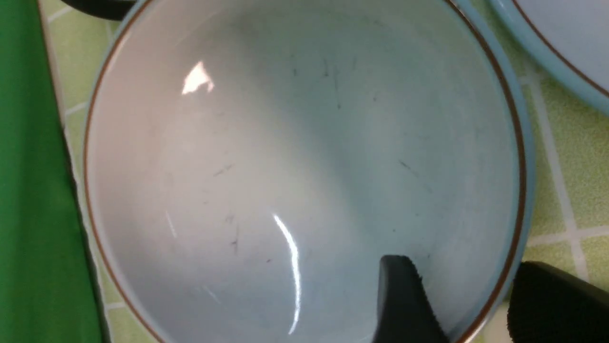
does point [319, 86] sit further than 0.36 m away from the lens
no

